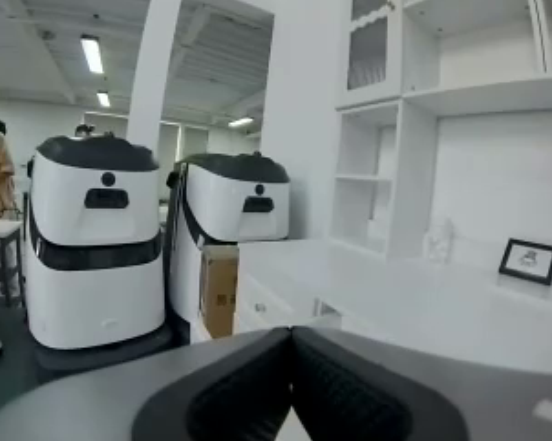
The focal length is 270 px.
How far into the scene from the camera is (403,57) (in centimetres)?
71.1

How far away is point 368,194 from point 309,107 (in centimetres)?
73.2

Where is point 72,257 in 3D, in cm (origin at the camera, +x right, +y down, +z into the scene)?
(-75.1, 14.6, 90.2)

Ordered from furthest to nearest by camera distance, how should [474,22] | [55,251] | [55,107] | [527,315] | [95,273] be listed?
[55,107], [95,273], [55,251], [474,22], [527,315]

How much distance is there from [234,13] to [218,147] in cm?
385.6

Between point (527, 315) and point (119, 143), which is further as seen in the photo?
point (119, 143)

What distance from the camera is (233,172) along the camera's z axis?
4.060 ft

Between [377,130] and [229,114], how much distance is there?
4714 millimetres

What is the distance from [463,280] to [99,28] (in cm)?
360.9

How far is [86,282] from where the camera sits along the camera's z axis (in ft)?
3.09

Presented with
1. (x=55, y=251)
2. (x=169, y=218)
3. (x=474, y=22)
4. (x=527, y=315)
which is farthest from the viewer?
(x=169, y=218)

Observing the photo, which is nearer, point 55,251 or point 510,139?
point 510,139

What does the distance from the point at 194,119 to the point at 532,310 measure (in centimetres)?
583.9

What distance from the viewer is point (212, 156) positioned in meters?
1.30

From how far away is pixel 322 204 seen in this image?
1439 mm

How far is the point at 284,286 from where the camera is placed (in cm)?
64.2

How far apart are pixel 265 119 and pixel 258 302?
5.222 feet

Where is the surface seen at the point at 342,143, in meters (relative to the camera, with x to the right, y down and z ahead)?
(0.247, -0.285, 0.978)

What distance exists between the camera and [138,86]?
154.3 cm

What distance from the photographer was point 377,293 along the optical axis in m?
0.55

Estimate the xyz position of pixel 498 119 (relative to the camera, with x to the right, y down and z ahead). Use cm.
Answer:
(70.4, -30.9, 68.6)

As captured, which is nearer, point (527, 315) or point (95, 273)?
point (527, 315)

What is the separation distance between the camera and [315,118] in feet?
4.90
